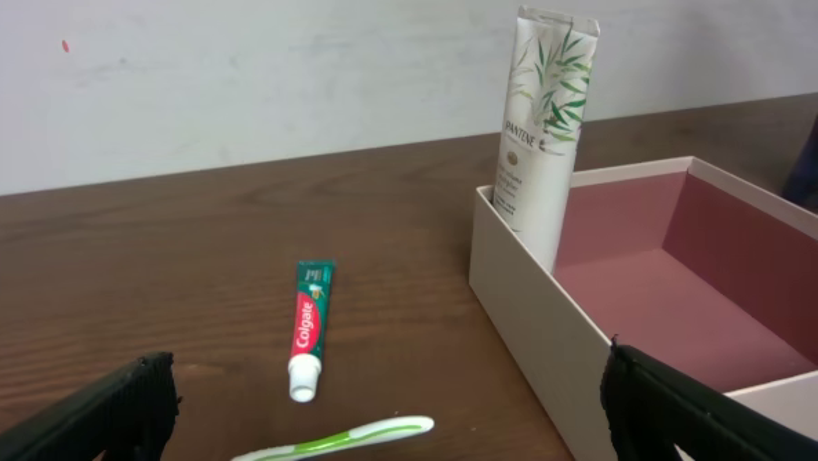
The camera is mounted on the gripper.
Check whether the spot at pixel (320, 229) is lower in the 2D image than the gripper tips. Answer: No.
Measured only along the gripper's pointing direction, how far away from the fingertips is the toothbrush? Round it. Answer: 4 in.
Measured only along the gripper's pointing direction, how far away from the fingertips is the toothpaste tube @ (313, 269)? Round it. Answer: 10 in.
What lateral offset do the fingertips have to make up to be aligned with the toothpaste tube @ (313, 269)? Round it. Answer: 2 in to the left.
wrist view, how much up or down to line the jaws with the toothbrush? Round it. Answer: 6 in down.
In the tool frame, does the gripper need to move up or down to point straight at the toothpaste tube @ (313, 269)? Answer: Down.
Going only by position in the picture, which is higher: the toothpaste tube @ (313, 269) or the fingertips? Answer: The toothpaste tube @ (313, 269).
